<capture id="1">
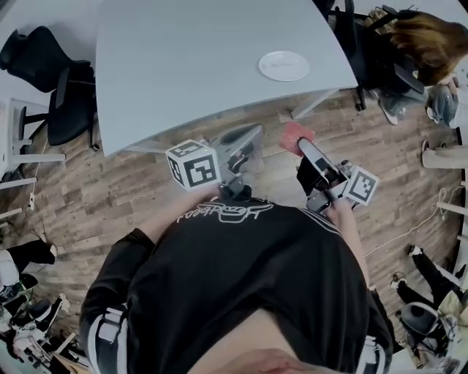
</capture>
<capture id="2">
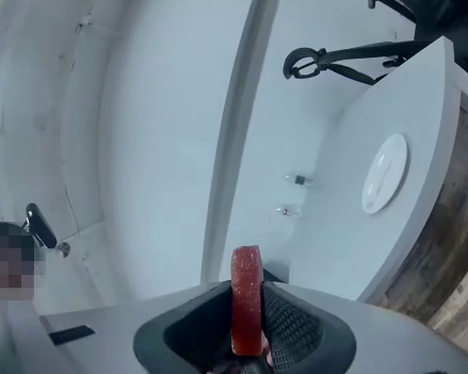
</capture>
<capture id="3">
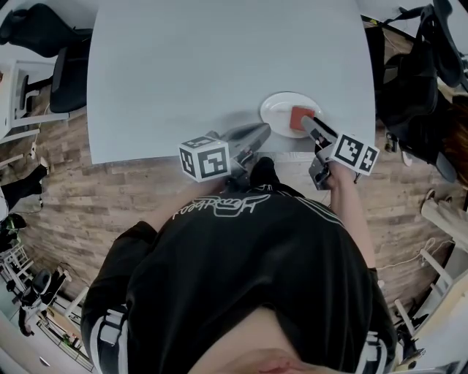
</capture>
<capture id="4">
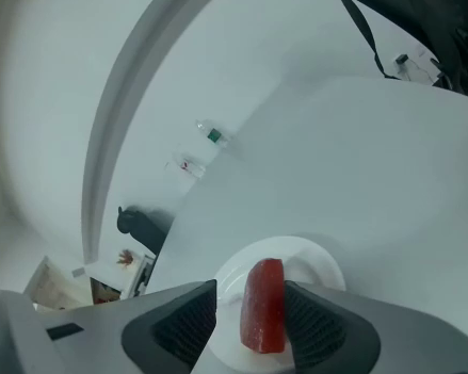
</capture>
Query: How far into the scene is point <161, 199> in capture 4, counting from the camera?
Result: The camera is 123.1 centimeters from point <161, 199> in capture 4.
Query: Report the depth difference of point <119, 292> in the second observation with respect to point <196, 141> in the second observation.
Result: 101.9 centimeters more distance.
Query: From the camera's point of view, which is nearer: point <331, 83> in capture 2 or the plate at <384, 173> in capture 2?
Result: The plate at <384, 173> in capture 2, it seems.
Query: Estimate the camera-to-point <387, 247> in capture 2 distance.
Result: Roughly 19.6 centimeters.
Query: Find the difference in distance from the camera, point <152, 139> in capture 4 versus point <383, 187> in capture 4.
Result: Just about 86.3 centimeters.
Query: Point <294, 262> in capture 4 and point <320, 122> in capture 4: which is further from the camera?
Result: Farther: point <320, 122> in capture 4
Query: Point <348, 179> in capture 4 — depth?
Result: 14.1 centimeters from the camera.
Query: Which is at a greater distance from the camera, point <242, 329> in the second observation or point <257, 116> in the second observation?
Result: point <257, 116> in the second observation
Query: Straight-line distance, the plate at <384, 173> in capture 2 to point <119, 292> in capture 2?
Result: ~366.3 centimeters
